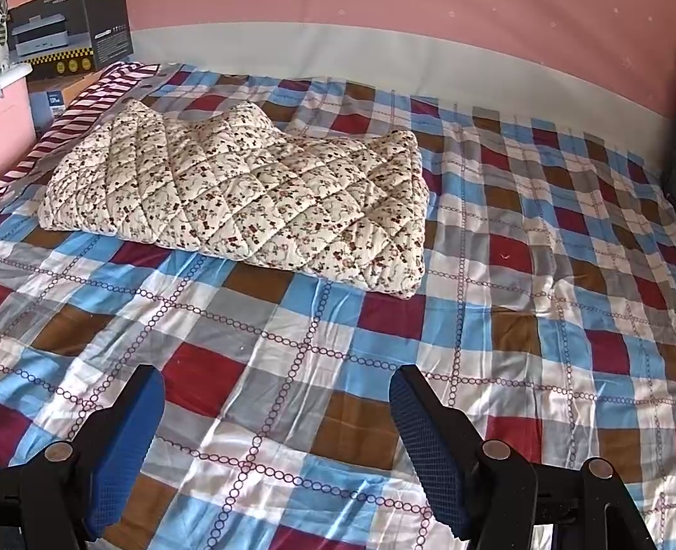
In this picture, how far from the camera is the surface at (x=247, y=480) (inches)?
The camera is 11.0 in from the surface at (x=247, y=480).
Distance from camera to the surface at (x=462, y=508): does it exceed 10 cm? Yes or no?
no
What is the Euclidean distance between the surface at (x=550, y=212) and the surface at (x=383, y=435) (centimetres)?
It comes to 53.7 cm.
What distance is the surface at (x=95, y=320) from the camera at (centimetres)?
Roughly 35.9 cm from the viewpoint.
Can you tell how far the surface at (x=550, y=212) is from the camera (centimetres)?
Approximately 64.3 cm.
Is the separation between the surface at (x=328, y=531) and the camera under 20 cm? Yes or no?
no
